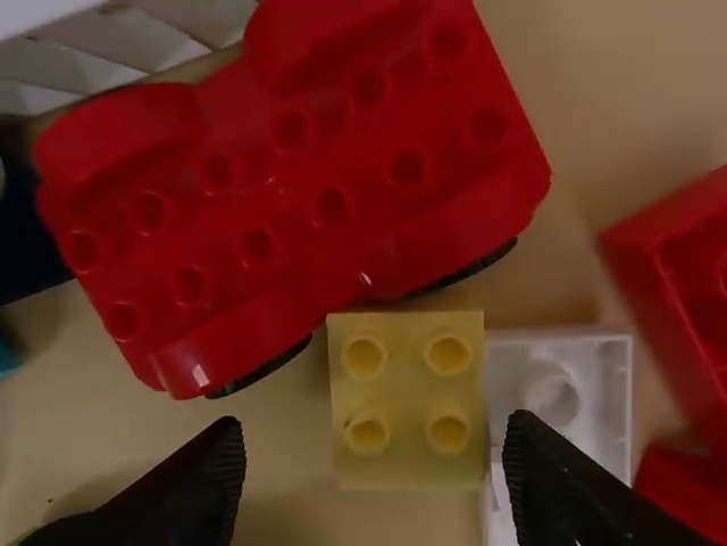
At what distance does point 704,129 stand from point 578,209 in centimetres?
3.2

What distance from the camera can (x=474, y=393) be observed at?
9.0cm

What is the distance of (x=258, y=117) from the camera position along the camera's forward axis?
85 millimetres

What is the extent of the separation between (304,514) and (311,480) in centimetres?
1.1

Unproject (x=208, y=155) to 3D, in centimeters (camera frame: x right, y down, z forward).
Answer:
(-3.2, -2.4, 8.7)

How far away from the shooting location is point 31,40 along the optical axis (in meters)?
0.071

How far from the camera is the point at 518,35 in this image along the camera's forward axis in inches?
3.92

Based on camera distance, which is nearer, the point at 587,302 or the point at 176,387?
the point at 176,387

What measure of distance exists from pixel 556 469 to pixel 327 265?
2.09 inches

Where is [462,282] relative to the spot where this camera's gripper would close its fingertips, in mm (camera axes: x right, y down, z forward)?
(21, -33, 14)

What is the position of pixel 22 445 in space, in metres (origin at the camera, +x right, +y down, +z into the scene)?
(-0.100, 0.048, 0.125)

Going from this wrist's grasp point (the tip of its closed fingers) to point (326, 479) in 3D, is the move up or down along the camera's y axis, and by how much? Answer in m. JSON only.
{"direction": "down", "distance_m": 0.020}

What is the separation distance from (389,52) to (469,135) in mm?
21

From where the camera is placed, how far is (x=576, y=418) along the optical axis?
10.4 centimetres

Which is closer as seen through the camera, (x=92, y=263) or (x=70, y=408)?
(x=92, y=263)

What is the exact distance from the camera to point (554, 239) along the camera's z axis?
4.16 inches

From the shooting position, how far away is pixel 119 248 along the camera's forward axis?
89 millimetres

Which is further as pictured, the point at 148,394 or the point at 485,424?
the point at 148,394

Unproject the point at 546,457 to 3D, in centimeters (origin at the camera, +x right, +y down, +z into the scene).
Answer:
(2.9, 3.0, 7.3)

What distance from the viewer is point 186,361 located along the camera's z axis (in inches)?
3.33

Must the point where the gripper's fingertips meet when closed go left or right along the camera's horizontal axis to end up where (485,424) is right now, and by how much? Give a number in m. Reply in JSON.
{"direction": "right", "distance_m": 0.023}

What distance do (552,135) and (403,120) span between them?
0.041 m

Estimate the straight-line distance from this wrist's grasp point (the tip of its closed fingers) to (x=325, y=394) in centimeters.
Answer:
2.5

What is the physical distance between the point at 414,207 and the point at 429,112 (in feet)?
0.058

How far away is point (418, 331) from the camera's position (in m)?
0.090
